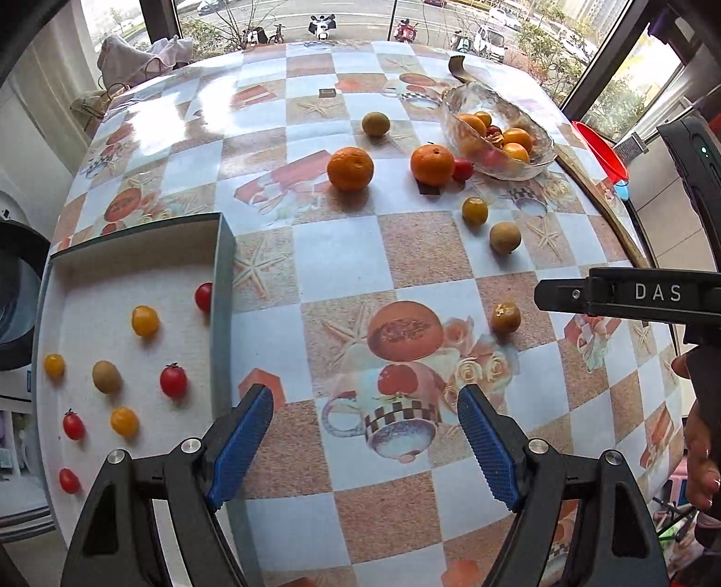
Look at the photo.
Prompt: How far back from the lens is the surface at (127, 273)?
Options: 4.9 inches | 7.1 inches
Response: 7.1 inches

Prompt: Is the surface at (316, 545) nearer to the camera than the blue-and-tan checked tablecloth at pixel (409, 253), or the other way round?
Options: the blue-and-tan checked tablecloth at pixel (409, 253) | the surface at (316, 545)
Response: the surface at (316, 545)

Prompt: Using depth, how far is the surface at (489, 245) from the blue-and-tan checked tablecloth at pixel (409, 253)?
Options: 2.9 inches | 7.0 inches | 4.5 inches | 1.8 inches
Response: 2.9 inches

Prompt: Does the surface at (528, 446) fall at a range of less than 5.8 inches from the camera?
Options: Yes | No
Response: Yes

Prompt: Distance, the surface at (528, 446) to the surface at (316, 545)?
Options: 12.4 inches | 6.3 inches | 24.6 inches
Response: 6.3 inches

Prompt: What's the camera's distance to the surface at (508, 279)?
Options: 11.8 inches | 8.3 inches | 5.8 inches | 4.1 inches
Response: 8.3 inches

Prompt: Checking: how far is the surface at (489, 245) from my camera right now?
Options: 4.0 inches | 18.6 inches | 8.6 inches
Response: 8.6 inches

